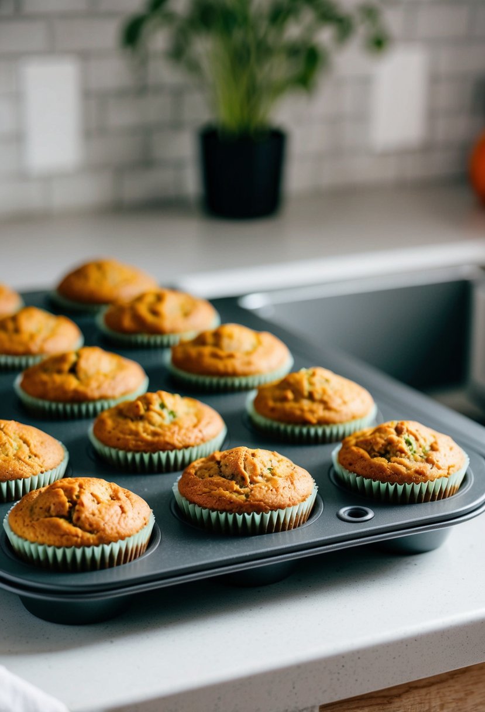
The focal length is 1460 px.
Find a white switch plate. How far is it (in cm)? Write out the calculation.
Position in the image: (52, 115)
Endpoints: (50, 58), (52, 173)
Span in pixels = sqrt((52 - 50)^2 + (173 - 58)^2) = 115 px
True span ≈ 10.9 cm
Distance = focal length * true span / span in pixels = 1460 * 10.9 / 115 = 138.4 cm
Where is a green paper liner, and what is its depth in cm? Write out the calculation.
Position in the image: (244, 519)
Endpoints: (182, 513), (307, 517)
Span in pixels = sqrt((307 - 182)^2 + (517 - 513)^2) = 125 px
True span ≈ 6.9 cm
Distance = focal length * true span / span in pixels = 1460 * 6.9 / 125 = 80.6 cm
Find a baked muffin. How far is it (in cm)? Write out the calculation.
Position in the image: (246, 491)
Endpoints: (174, 490), (316, 494)
Span in pixels = sqrt((316 - 174)^2 + (494 - 490)^2) = 142 px
True span ≈ 7.9 cm
Distance = focal length * true span / span in pixels = 1460 * 7.9 / 142 = 81.2 cm
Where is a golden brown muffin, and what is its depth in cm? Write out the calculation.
Position in the image: (78, 513)
Endpoints: (9, 517), (149, 510)
Span in pixels = sqrt((149 - 9)^2 + (517 - 510)^2) = 140 px
True span ≈ 7.6 cm
Distance = focal length * true span / span in pixels = 1460 * 7.6 / 140 = 79.3 cm
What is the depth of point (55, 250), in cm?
131.3
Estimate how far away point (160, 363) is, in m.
1.016
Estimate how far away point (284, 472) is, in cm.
82.4
